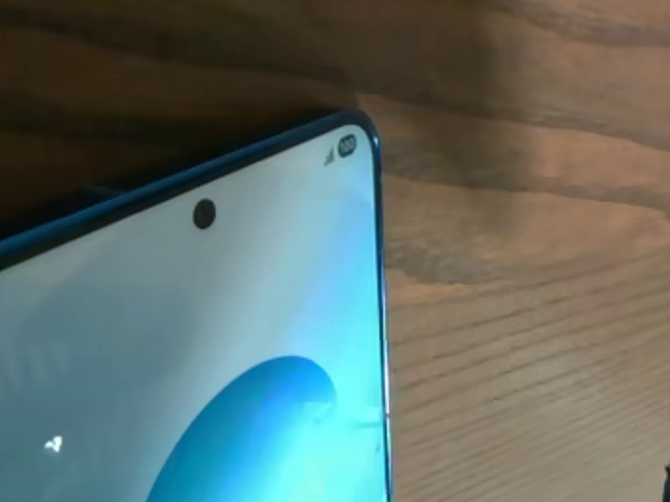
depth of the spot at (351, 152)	9.9 cm.
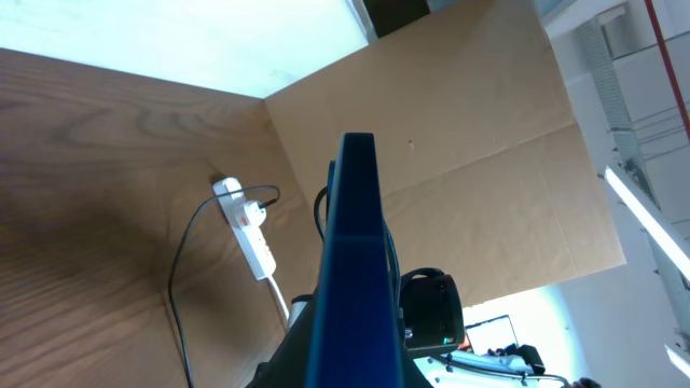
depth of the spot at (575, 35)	308.7 cm.
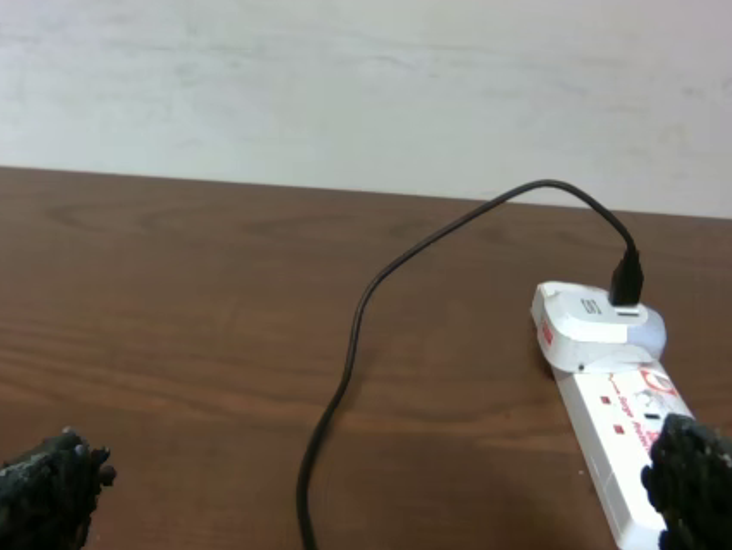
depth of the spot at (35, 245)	48.0 cm.
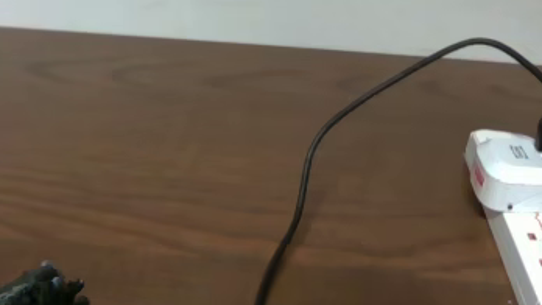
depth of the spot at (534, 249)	29.5 cm.
